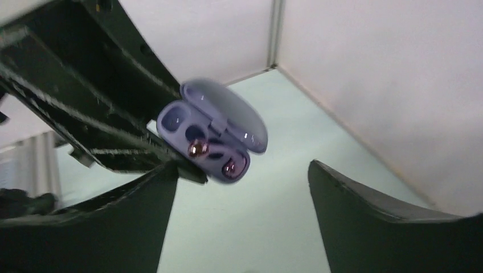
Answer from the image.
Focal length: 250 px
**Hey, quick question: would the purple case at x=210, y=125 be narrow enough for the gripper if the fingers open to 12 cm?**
Yes.

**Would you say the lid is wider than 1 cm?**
Yes.

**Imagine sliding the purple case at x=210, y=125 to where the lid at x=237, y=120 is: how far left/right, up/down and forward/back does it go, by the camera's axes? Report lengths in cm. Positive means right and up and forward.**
1.6, 0.2, -0.8

